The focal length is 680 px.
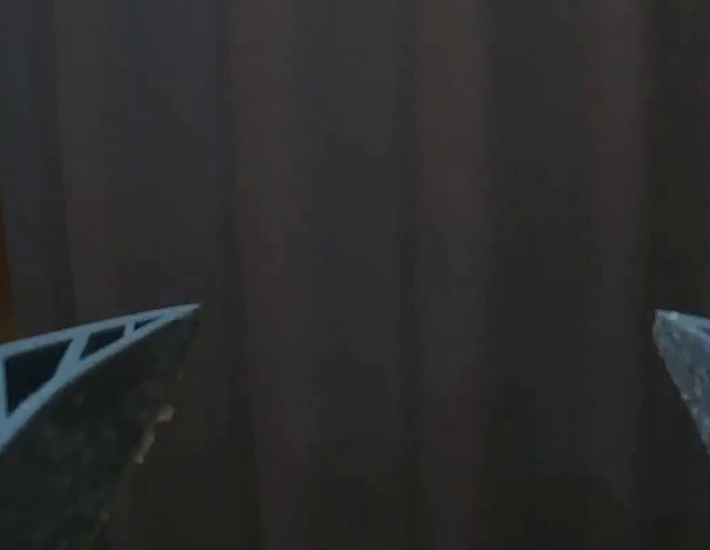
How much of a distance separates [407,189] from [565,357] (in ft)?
1.03

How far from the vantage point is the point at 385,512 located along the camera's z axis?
3.194 ft

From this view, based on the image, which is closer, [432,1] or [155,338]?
[155,338]

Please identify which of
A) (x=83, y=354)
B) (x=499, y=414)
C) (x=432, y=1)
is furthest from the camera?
(x=499, y=414)

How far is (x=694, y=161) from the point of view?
829mm

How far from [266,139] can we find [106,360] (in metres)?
0.77

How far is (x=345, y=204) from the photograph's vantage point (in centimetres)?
86.0

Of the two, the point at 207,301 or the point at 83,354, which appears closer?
the point at 83,354

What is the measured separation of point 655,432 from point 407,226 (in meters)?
0.46

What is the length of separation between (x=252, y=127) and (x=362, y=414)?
0.40 m

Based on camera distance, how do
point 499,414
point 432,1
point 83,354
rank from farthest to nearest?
1. point 499,414
2. point 432,1
3. point 83,354

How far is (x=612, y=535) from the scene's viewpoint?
98.4 centimetres

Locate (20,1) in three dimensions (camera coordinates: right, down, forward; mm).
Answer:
(-440, -338, 822)

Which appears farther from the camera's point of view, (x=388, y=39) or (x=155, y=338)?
(x=388, y=39)

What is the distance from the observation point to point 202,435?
95.0 cm

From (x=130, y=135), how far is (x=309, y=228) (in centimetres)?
25.5

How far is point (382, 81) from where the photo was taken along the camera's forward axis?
32.13 inches

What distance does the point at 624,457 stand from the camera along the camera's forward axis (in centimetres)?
94.7

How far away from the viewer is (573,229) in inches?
33.83

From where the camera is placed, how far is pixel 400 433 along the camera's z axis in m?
0.94

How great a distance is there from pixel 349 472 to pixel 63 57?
66.1cm

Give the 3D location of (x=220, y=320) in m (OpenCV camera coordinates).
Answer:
(-0.175, 0.062, 0.907)

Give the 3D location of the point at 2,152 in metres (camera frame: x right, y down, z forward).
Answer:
(-0.461, -0.148, 0.866)
